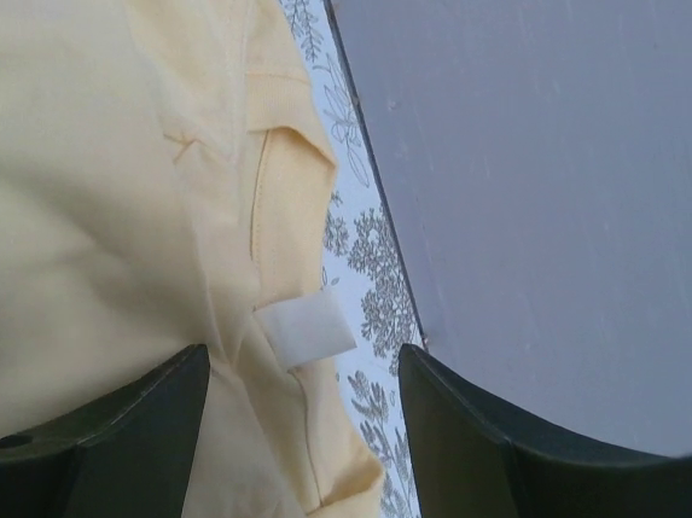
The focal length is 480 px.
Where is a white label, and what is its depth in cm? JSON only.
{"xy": [307, 329], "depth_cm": 18.4}
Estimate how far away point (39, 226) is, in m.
0.125
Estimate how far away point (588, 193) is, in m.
0.203
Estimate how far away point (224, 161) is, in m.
0.165
